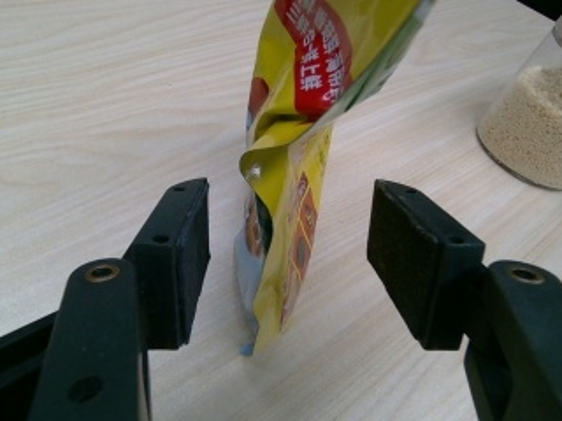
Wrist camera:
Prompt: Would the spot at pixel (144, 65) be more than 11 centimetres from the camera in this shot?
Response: yes

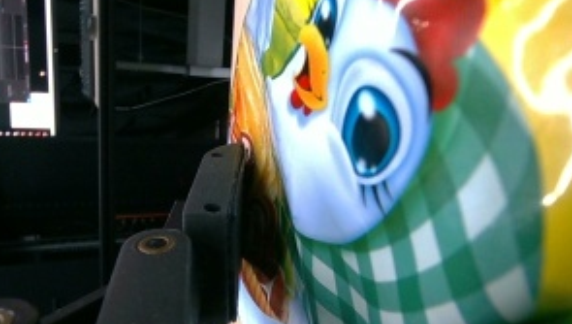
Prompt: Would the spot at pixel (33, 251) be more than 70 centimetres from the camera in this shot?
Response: yes

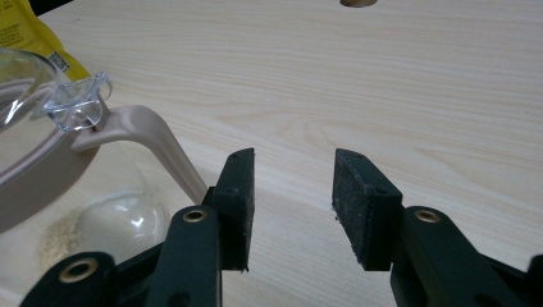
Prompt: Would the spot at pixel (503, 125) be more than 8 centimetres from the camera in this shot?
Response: yes

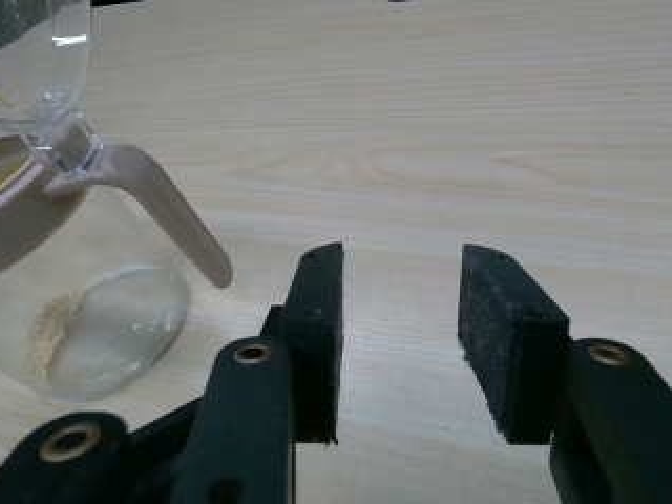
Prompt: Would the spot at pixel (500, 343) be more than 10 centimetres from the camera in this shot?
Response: no

